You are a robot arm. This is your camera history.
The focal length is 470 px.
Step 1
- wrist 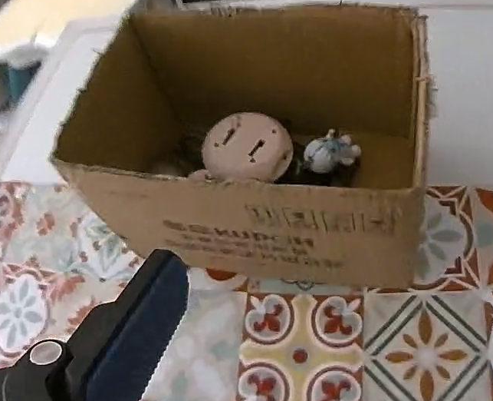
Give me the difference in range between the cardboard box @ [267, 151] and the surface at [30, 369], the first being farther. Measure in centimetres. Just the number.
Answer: 27.8
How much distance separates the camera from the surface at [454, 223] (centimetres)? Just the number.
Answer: 35.7
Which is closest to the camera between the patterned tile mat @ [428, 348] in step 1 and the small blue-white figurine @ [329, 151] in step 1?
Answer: patterned tile mat
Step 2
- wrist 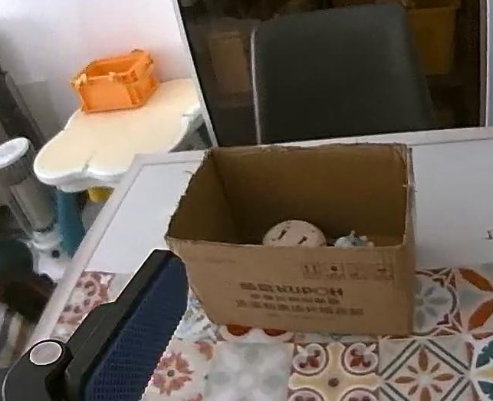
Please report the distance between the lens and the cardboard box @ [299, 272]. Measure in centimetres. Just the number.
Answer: 42.7
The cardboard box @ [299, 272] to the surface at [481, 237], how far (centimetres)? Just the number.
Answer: 26.4
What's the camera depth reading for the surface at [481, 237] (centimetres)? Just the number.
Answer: 53.5
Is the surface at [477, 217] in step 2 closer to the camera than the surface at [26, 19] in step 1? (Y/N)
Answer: Y
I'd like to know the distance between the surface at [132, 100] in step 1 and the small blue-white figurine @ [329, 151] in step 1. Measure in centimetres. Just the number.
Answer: 16.6
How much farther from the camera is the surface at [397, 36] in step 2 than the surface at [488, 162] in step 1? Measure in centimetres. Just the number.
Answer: 57.3
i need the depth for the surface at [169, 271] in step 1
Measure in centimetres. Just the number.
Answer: 11.3
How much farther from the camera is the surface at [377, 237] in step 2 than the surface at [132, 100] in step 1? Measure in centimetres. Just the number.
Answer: 19.3
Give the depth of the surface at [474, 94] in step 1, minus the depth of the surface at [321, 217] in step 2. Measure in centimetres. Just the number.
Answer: -15.4
